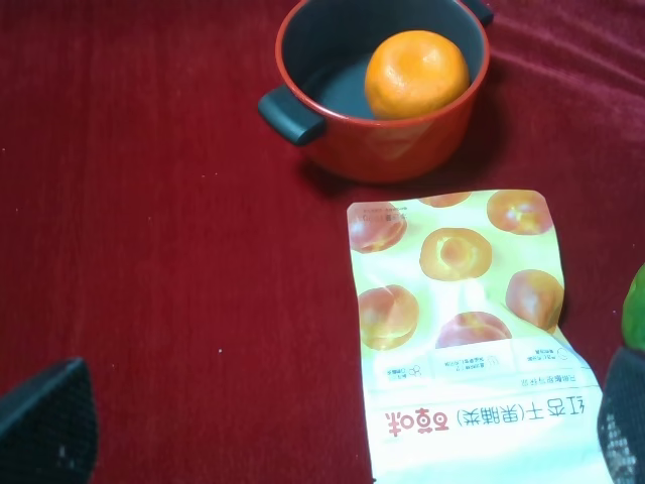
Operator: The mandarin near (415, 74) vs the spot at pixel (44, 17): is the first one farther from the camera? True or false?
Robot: False.
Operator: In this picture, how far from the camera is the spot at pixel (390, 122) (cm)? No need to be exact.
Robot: 38
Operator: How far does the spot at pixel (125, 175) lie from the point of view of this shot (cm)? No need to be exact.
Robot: 45
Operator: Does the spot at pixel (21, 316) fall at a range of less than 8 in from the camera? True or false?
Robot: False.
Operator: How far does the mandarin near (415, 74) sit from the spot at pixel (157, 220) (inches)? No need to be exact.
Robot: 8
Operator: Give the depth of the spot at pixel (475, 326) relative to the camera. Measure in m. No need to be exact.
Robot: 0.36
